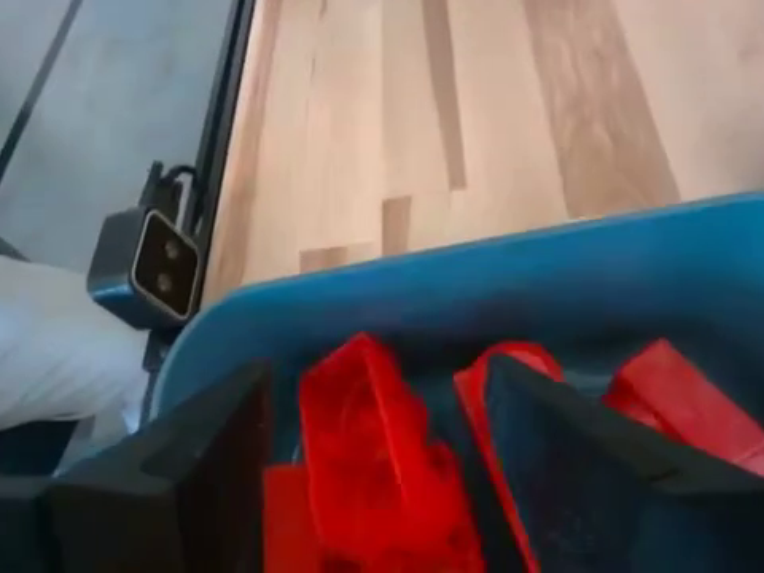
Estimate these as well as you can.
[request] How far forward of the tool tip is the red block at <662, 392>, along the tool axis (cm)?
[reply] 3.2 cm
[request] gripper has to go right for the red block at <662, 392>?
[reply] yep
